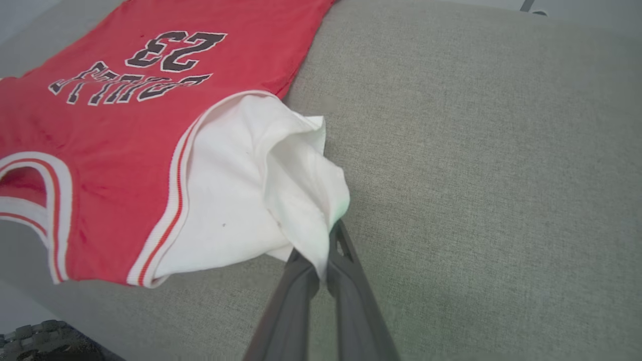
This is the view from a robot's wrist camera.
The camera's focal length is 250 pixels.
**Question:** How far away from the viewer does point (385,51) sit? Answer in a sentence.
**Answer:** The depth is 26.0 cm.

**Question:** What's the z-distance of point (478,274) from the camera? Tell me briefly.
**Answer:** 16.6 cm, roughly.

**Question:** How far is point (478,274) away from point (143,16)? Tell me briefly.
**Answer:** Around 49.3 cm.

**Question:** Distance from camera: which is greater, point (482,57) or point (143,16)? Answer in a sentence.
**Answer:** My answer is point (143,16).

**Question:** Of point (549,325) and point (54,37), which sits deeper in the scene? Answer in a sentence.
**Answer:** That would be point (54,37).

